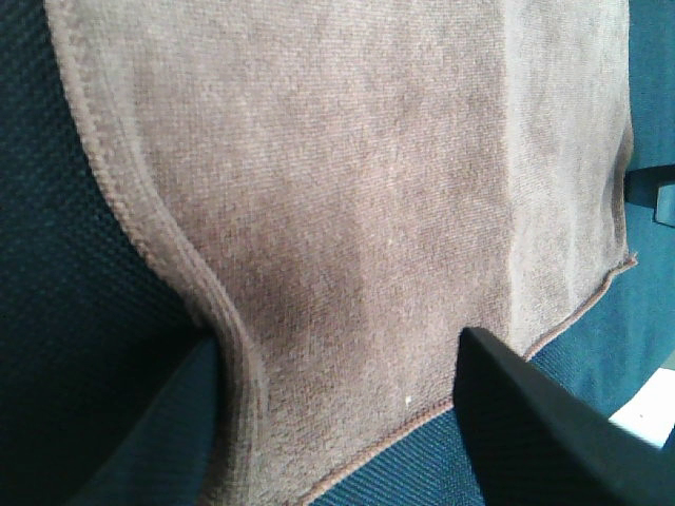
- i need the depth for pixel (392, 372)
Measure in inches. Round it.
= 7
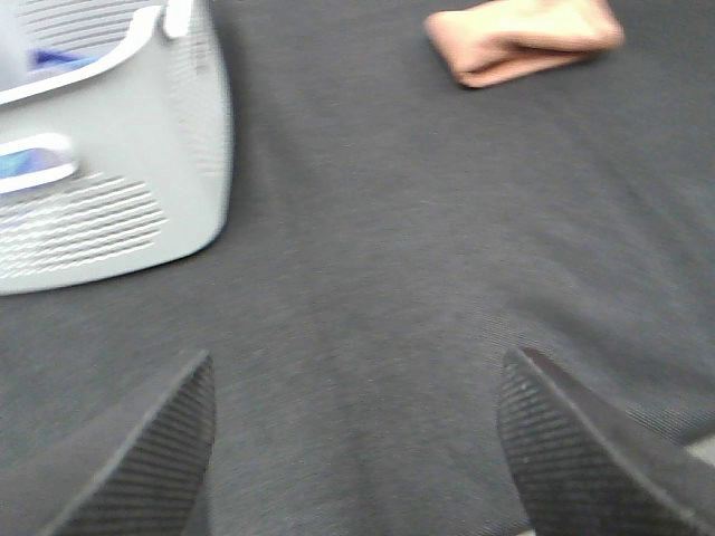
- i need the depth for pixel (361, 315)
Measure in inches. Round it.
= 16
